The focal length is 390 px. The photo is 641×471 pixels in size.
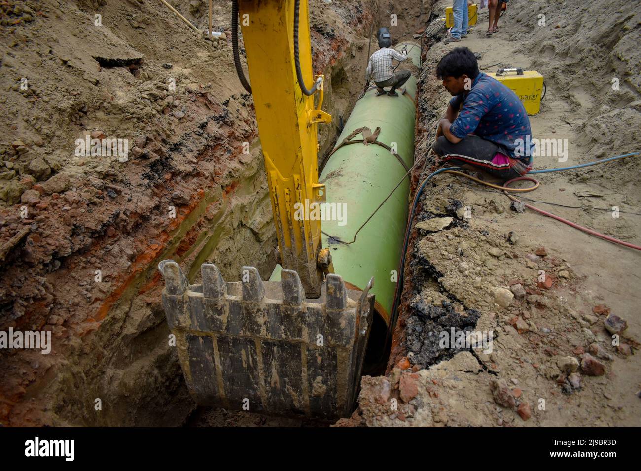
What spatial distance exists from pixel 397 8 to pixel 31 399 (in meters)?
14.1

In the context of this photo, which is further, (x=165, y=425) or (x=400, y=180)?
(x=400, y=180)

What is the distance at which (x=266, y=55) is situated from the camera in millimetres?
2246

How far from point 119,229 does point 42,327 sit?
940mm

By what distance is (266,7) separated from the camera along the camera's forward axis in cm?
210

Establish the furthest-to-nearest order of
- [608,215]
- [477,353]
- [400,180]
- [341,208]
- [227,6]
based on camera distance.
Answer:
[227,6] > [400,180] > [341,208] > [608,215] > [477,353]

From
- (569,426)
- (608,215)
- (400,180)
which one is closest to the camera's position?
(569,426)

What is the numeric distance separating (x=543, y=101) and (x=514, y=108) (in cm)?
228

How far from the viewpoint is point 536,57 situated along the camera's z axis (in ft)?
22.1

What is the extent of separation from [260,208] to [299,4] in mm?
3012

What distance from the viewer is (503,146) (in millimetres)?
4059

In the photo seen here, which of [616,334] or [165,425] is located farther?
[165,425]

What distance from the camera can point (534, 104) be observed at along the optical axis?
5320 millimetres

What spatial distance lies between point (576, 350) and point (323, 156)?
555cm

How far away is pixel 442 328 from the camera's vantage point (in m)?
2.73

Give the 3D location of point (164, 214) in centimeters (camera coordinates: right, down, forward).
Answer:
(-145, -20, 362)

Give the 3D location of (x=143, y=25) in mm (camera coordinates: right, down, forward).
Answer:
(-2359, -2799, 5195)

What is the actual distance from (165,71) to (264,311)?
3527 mm

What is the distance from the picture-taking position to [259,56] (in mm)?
2256

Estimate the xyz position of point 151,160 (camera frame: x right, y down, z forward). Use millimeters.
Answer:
(-1602, -709, 3703)

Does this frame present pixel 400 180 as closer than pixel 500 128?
No

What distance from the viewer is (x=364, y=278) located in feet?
12.6

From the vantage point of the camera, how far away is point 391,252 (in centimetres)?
442
